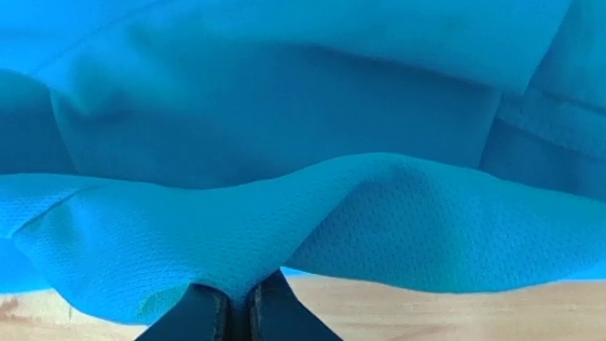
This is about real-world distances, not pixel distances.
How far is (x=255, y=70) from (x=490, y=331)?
13.8 cm

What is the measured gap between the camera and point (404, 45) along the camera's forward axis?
0.716 feet

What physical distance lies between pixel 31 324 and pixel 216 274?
219 mm

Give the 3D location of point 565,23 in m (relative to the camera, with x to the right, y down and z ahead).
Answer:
(0.078, -0.044, 0.215)

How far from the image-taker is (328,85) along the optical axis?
227 mm

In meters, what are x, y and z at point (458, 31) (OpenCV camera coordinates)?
(0.047, -0.042, 0.215)

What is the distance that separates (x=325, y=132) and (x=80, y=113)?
0.09 m

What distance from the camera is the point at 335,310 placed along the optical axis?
28.0 cm

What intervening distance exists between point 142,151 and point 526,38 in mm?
129

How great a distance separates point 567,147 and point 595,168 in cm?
1.2

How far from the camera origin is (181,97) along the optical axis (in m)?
0.23

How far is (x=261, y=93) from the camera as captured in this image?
0.750 ft

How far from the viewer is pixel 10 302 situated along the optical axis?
29.9 centimetres

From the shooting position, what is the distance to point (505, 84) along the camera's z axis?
22.2 centimetres

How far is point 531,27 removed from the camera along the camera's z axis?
213 millimetres

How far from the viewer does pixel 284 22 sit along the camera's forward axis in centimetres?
21.9

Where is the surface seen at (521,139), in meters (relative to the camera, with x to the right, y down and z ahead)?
(0.070, -0.010, 0.231)
